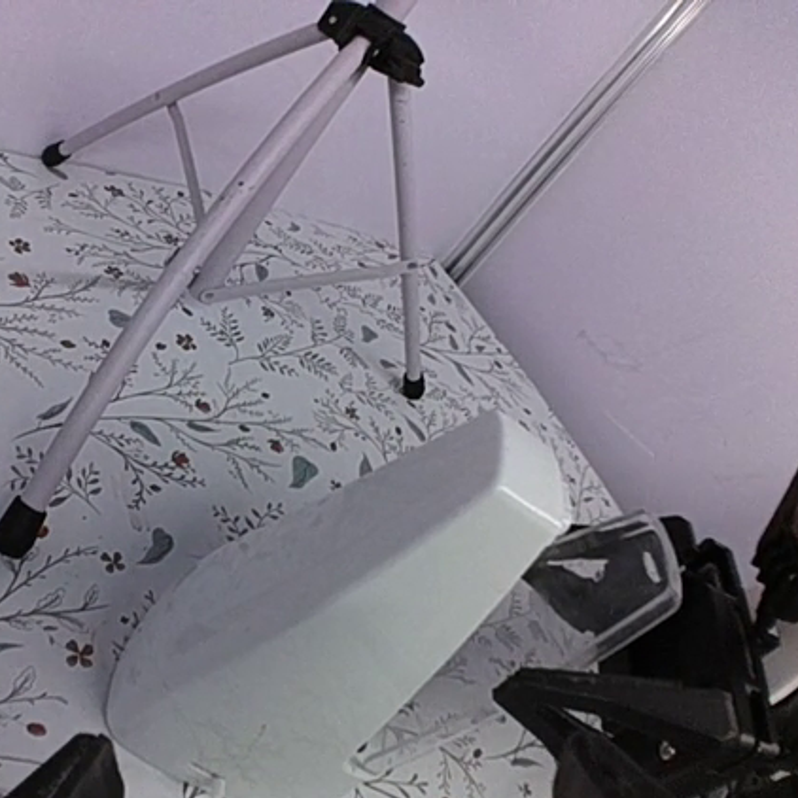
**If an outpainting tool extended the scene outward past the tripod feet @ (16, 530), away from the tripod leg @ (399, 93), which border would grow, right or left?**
left

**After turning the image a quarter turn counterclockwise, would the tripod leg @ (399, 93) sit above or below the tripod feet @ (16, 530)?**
above

